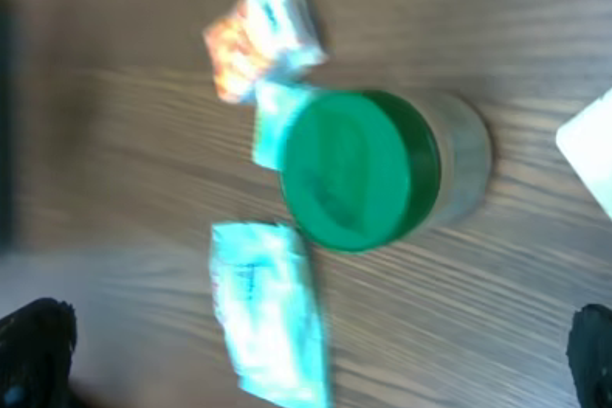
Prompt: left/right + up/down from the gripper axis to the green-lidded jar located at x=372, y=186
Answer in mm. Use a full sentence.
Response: The alignment correction needed for the green-lidded jar located at x=372, y=186 in the end effector's frame is 15 millimeters right and 23 millimeters down.

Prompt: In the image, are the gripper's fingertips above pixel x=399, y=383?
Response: Yes.

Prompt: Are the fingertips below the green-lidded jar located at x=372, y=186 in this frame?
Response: Yes.

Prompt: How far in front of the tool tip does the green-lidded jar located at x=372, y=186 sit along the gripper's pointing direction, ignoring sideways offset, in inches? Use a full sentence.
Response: Ignoring sideways offset, the green-lidded jar located at x=372, y=186 is ahead of the fingertips along the approach axis by 3.7 inches.

